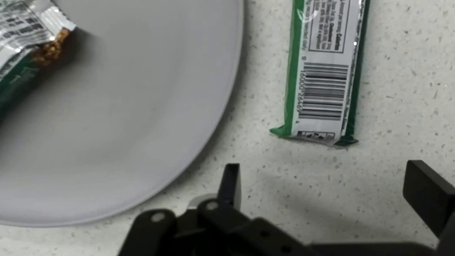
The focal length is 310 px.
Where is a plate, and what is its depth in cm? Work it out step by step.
Pixel: (162, 101)
Opposite edges: (14, 109), (224, 109)
Size in pixels = 224 − 14 = 210 px
Real size ≈ 13.4 cm
Depth = focal length × real size ÷ size in pixels = 310 × 13.4 ÷ 210 = 19.8 cm
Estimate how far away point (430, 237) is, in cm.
22.6
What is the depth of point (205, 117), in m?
0.189
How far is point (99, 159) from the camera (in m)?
0.202
